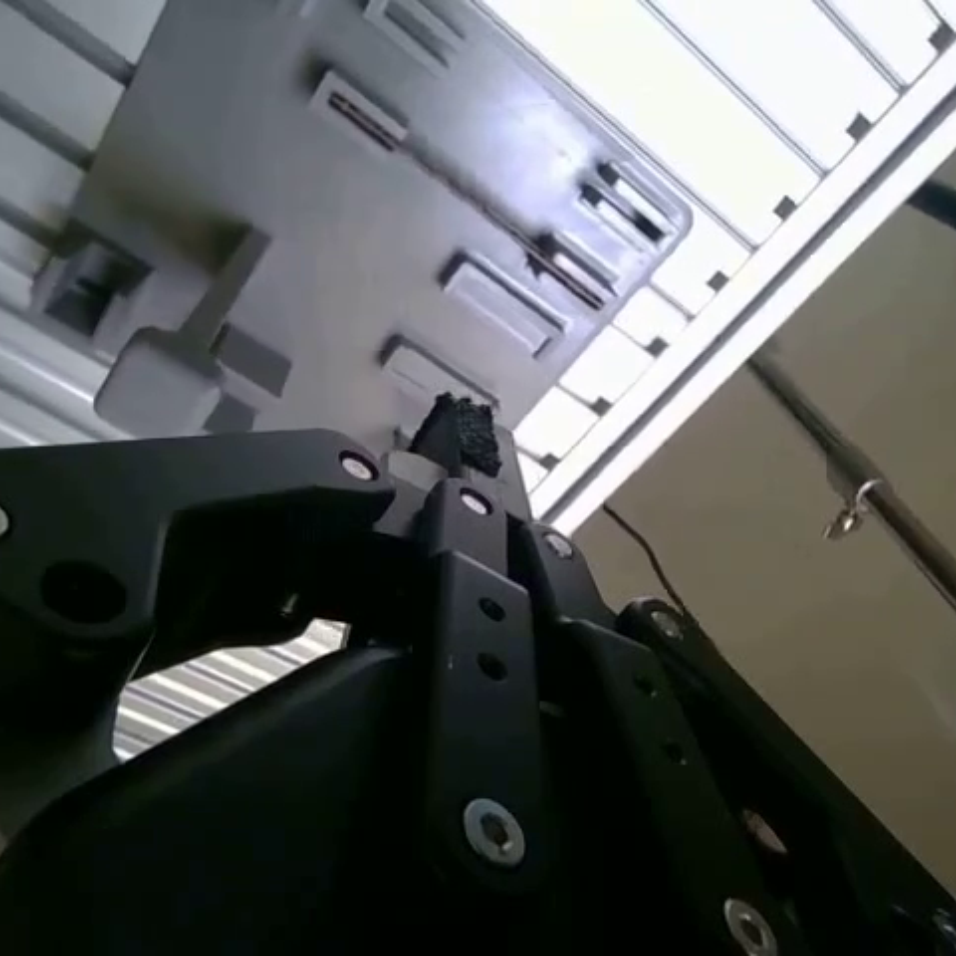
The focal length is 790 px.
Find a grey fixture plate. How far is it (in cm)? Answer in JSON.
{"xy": [216, 148], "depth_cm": 31.6}
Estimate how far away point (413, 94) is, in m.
0.304
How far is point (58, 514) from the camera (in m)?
0.076
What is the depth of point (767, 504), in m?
1.426
